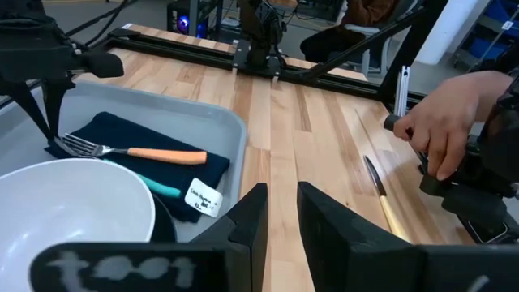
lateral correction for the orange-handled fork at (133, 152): left
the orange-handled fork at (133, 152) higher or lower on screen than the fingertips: higher
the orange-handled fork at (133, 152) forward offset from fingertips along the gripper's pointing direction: 10 inches
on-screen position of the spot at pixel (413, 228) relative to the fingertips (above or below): below
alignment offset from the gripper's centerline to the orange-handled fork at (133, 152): left by 8 inches, down by 3 inches
